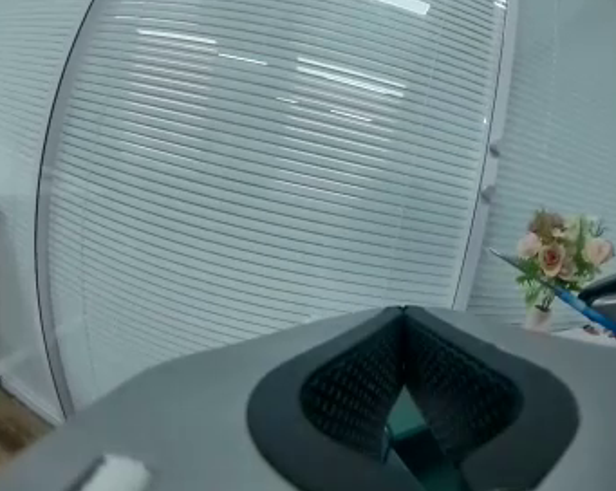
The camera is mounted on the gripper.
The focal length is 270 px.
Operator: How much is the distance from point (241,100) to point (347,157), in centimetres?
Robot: The 3D distance between point (241,100) and point (347,157) comes to 25.4 cm.
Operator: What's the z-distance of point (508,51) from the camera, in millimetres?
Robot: The depth of point (508,51) is 403 mm.
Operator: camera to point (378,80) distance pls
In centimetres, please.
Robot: Seen from the camera, point (378,80) lies at a depth of 48.6 cm.
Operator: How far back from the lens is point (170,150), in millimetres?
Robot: In this image, the depth of point (170,150) is roughly 575 mm.
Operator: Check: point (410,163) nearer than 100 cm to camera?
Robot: yes
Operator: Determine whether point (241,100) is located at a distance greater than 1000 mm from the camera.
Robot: no
